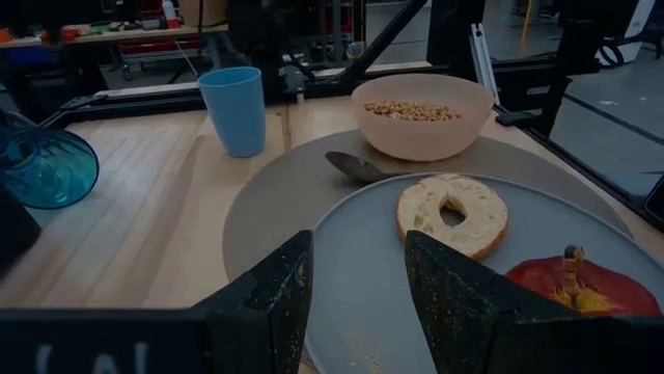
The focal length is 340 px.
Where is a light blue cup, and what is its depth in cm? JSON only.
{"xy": [231, 86], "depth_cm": 38.9}
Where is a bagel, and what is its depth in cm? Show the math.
Location: (452, 191)
Edges: (399, 197), (507, 228)
Size in the image = √((507 - 399)² + (228 - 197)²) = 112 px
Actual size ≈ 9.6 cm
Distance from the camera = focal length · actual size / size in the image = 340 · 9.6 / 112 = 29.1 cm
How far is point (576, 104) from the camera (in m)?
2.707
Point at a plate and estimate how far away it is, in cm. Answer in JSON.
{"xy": [365, 336], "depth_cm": 22.4}
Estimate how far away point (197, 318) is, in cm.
3.5
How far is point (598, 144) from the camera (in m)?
2.148
